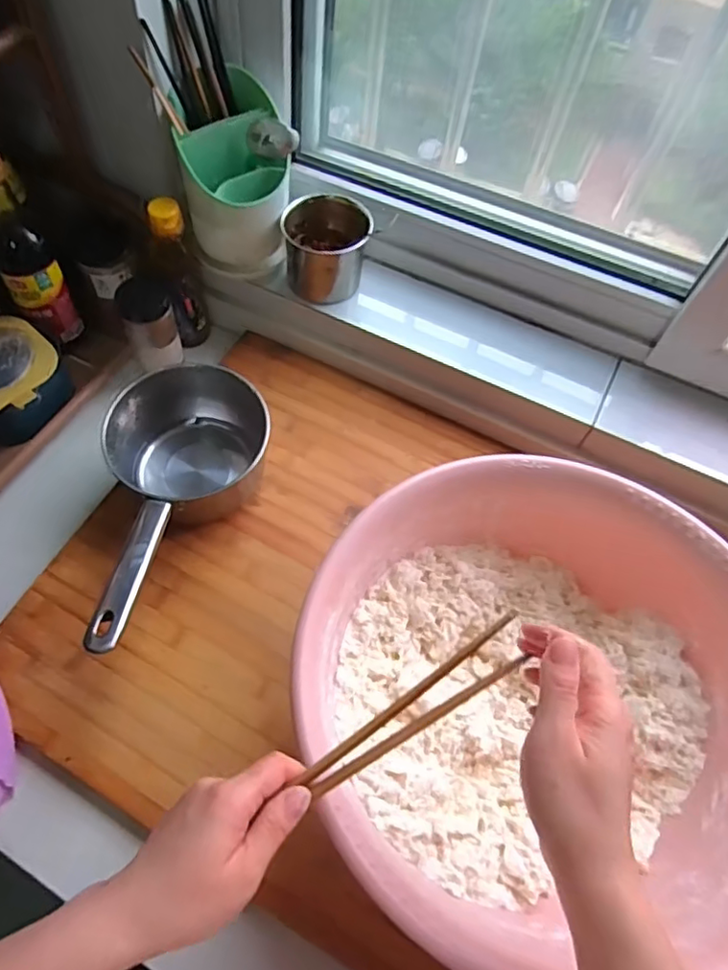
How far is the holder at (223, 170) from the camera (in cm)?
64.8
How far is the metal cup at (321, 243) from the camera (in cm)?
66.6
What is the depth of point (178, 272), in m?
0.65
